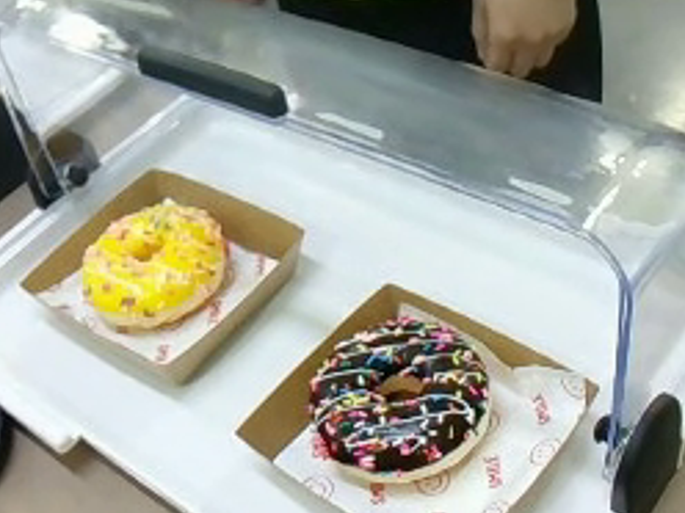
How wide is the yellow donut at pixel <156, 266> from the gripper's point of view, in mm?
That'd be about 91 mm.
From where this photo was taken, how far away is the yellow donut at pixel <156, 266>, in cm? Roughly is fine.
I'd say 61 cm.
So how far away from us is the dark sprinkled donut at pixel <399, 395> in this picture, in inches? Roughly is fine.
20 in from the camera.
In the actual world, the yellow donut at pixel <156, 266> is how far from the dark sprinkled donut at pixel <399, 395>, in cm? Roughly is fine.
About 19 cm, straight-line.
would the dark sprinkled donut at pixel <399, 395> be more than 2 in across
Yes.
